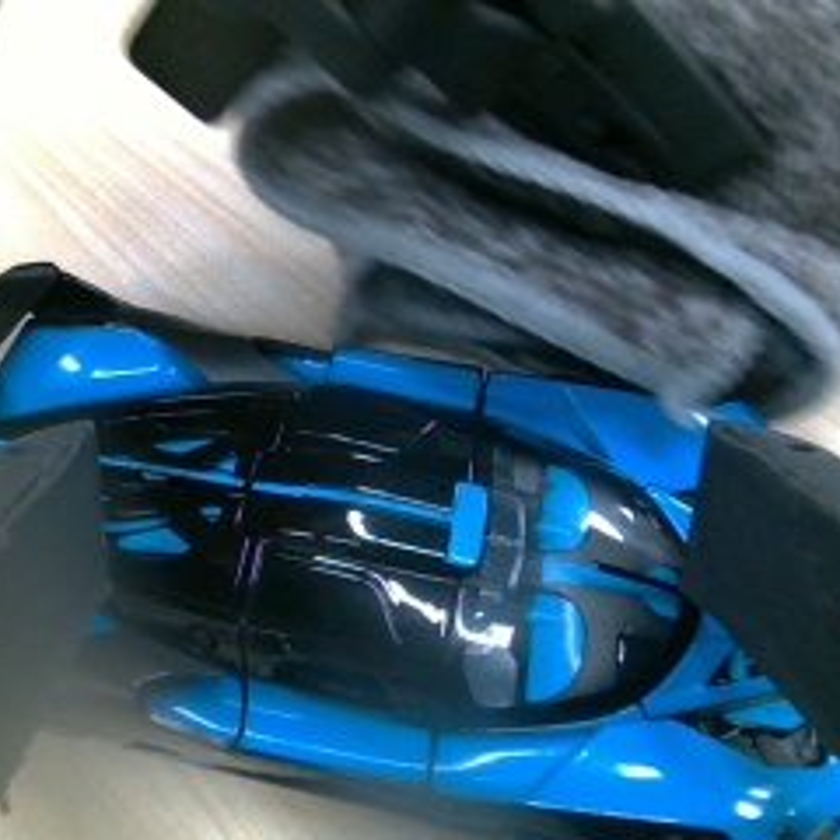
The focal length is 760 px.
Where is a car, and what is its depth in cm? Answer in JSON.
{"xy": [397, 621], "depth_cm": 9.3}
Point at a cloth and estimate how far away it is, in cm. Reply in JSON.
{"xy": [540, 267], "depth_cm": 10.8}
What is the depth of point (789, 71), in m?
0.10
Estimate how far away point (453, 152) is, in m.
0.10
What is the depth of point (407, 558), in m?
0.10
